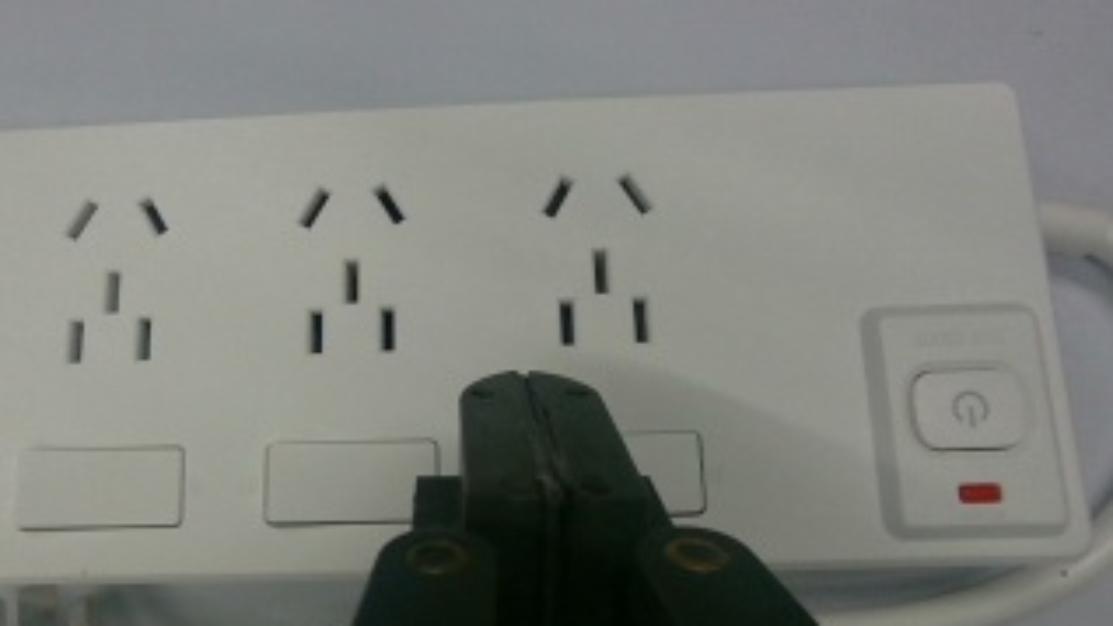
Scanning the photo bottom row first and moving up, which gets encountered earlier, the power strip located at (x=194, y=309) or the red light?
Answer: the red light
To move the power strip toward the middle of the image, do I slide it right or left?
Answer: right
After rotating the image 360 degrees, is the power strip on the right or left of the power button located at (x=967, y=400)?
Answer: left
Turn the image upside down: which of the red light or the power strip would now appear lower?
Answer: the power strip
